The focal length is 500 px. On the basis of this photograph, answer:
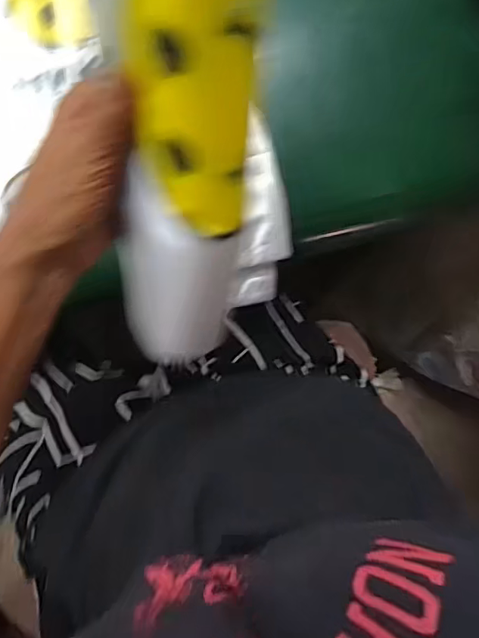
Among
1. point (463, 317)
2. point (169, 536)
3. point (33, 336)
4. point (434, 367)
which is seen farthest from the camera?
point (434, 367)

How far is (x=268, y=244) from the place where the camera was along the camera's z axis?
1.462 feet

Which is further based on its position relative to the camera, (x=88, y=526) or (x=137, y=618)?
(x=88, y=526)

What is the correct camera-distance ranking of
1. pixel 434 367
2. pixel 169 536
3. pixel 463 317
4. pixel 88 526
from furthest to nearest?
pixel 434 367 → pixel 463 317 → pixel 88 526 → pixel 169 536

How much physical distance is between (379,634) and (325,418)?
7.08 inches

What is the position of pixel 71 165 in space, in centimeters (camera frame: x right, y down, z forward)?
(-8.4, -8.0, 23.0)

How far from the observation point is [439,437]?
3.559 ft

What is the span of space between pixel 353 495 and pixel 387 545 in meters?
0.08

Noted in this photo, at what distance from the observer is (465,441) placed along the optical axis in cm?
105.3

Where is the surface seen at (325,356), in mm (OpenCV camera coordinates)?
(83, 22, 546)

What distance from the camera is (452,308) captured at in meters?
0.84

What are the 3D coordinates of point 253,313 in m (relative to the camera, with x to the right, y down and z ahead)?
(0.011, -0.019, 0.531)

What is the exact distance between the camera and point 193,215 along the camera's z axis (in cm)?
22.4

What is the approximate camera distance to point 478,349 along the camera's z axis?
2.714ft

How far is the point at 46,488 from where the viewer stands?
1.741ft

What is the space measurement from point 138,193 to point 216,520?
0.764ft

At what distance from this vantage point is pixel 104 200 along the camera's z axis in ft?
0.78

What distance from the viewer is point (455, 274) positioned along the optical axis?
80.7 cm

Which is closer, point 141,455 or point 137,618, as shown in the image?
point 137,618

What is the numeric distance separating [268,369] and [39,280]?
294 mm

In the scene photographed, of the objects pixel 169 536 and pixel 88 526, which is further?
pixel 88 526

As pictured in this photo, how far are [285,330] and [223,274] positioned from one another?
294 millimetres
